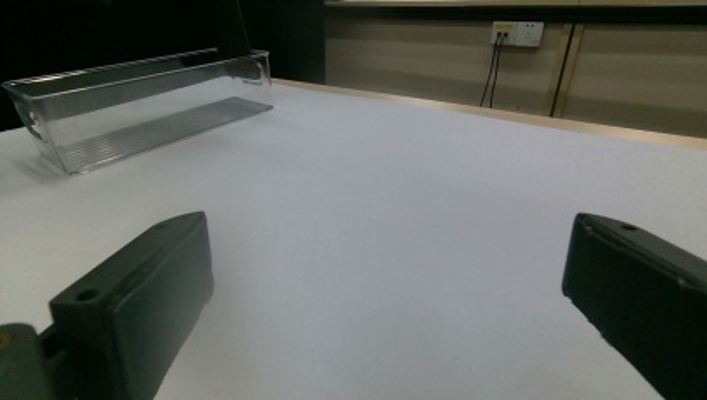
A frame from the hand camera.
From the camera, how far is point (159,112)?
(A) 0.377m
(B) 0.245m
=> A
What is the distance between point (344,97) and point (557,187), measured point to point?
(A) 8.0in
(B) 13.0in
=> B
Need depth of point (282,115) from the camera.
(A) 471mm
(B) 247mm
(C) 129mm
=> A
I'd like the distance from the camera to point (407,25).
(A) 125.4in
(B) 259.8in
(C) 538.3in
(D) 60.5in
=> D
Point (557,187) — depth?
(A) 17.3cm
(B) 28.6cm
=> B
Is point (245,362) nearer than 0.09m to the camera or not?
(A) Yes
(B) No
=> B
